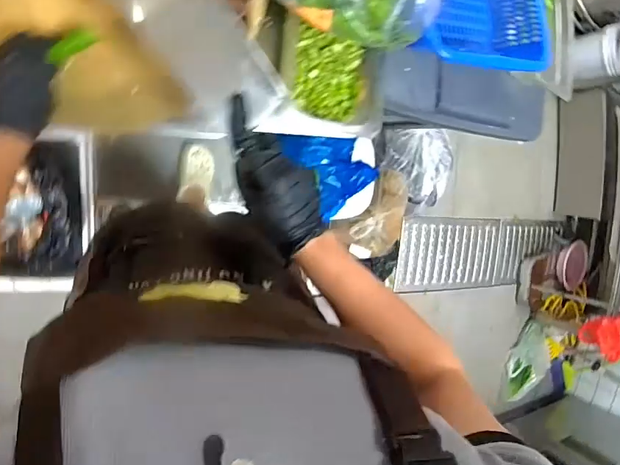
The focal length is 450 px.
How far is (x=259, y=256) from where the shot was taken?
1.703ft

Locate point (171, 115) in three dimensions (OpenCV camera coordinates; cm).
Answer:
(-17.3, -14.8, 54.1)

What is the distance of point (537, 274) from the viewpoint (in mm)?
2396

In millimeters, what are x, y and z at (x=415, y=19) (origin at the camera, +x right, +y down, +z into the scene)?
(160, -280, 566)

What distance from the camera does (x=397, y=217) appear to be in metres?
1.492

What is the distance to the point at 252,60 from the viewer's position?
0.463 meters

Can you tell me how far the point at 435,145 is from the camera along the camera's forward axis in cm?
166.7

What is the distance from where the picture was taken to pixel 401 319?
0.426 metres

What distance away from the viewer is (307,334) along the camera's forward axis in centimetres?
27.5

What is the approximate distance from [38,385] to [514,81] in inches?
37.95

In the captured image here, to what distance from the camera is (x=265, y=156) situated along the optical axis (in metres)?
0.447

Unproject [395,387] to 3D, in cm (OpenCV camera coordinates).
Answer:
(5.2, 8.7, 24.4)

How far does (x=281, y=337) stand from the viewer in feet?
0.874
